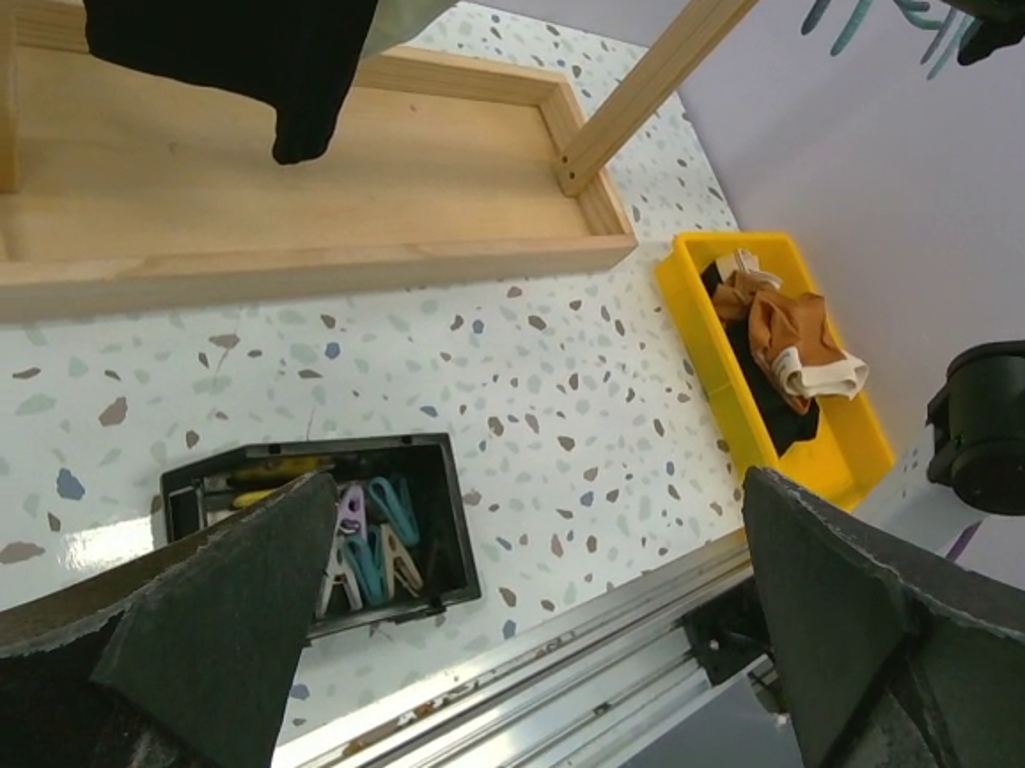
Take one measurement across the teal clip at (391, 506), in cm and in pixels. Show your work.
Real span ≈ 4.9 cm
Edges: (384, 477), (400, 541)
Span in the image = sqrt((400 - 384)^2 + (541 - 477)^2) = 66 px
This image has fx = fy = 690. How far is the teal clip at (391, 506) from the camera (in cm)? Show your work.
Depth = focal length * real span / span in the image = 690 * 4.9 / 66 = 51.2 cm
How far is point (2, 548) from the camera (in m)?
0.395
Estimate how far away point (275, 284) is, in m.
0.529
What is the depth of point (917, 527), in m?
0.482
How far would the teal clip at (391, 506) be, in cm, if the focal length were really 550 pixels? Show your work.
Depth = focal length * real span / span in the image = 550 * 4.9 / 66 = 40.8 cm
